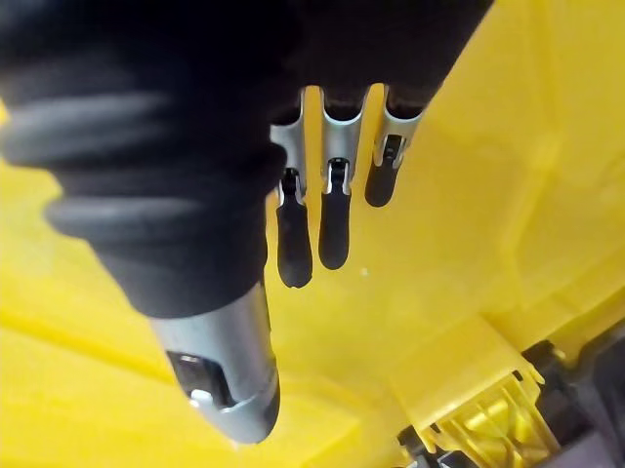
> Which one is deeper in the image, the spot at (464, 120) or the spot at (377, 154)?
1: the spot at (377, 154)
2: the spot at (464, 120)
2
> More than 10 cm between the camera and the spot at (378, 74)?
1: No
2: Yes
1
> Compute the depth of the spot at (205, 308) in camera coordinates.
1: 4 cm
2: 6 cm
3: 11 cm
2
